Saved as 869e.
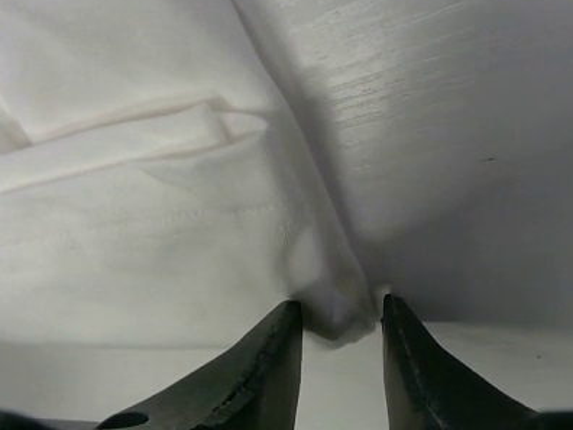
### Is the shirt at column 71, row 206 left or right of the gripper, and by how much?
74 millimetres left

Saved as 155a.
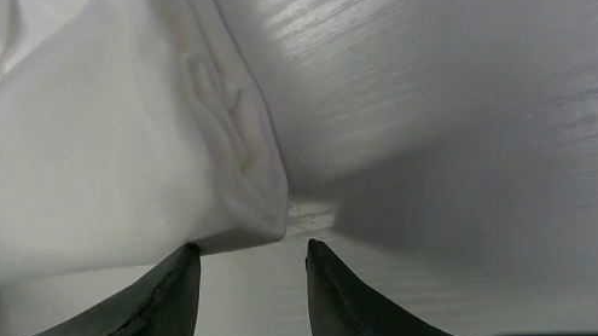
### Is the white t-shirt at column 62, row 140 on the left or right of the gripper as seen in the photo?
Left

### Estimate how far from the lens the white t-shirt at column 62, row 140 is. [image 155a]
153 millimetres

